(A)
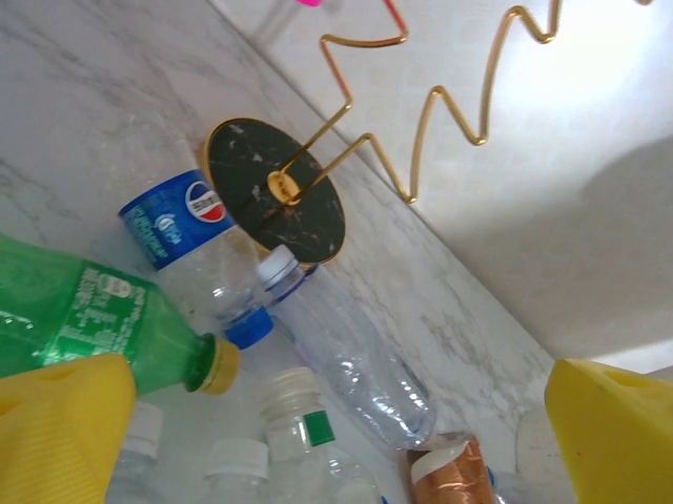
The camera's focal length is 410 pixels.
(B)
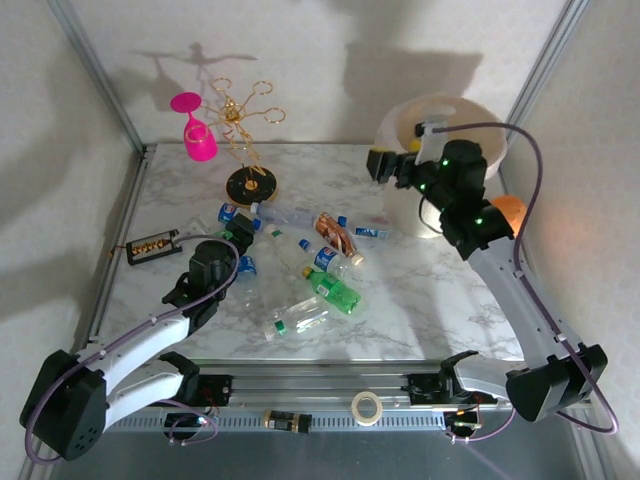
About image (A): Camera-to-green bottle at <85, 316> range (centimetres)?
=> ~16.8 cm
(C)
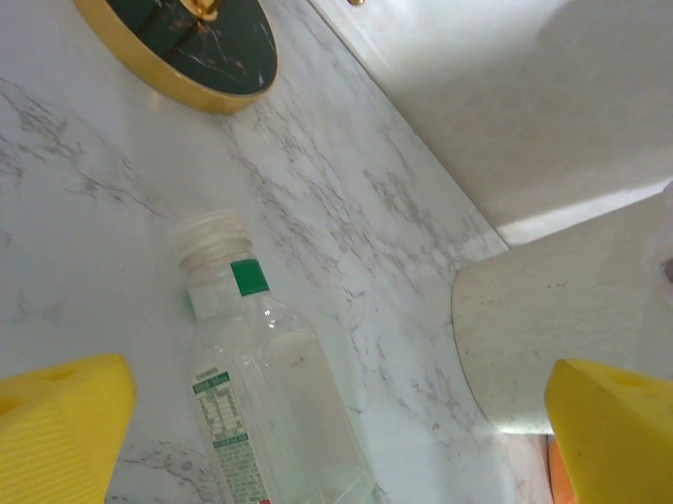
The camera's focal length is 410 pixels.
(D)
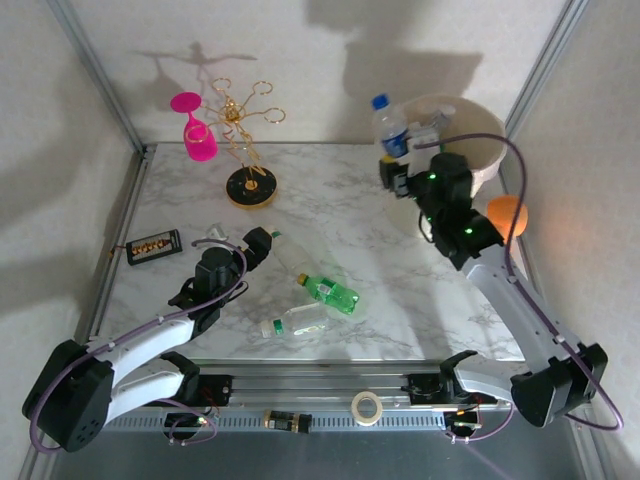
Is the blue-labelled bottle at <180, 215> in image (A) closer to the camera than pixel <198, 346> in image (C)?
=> No
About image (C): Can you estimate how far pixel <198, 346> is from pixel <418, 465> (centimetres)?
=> ~24.1 cm
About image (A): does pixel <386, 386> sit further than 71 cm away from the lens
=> No
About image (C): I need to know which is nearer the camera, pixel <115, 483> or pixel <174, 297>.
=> Pixel <115, 483>
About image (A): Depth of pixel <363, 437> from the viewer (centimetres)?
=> ~32.4 cm
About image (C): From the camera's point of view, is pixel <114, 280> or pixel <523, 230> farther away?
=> Pixel <523, 230>
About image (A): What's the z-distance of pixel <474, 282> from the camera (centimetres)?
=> ~61.6 cm
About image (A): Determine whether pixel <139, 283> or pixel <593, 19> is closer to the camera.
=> Pixel <139, 283>
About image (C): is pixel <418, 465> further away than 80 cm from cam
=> No
